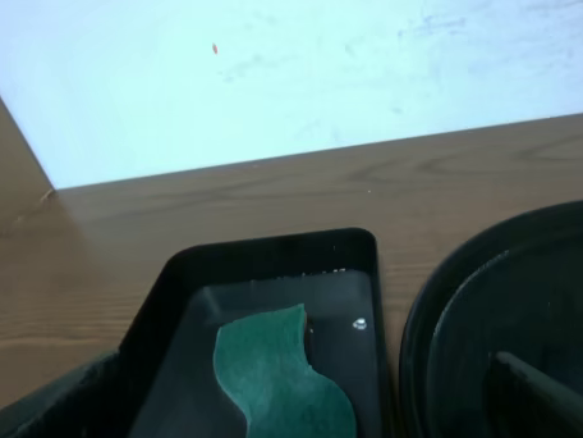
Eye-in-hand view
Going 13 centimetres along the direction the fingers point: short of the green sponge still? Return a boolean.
false
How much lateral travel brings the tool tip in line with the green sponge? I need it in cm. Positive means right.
-0.7
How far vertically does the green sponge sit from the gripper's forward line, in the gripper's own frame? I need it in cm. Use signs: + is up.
-12.6
